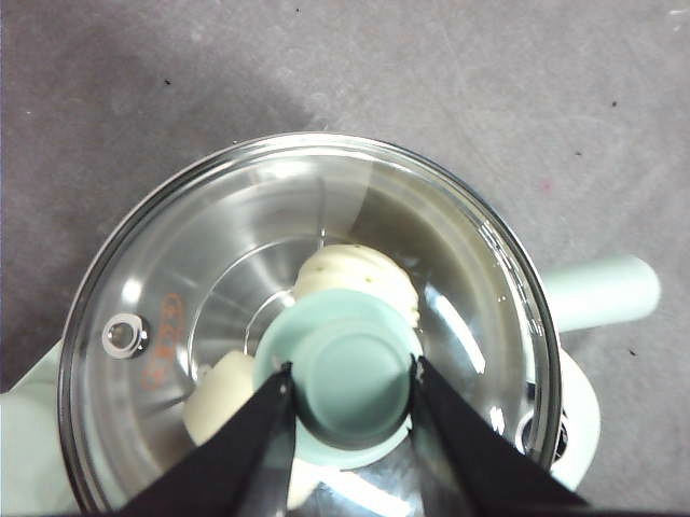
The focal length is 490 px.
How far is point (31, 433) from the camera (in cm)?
20.5
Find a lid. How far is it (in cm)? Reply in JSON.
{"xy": [185, 288], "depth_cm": 17.7}
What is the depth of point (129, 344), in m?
0.159
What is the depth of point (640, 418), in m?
0.344
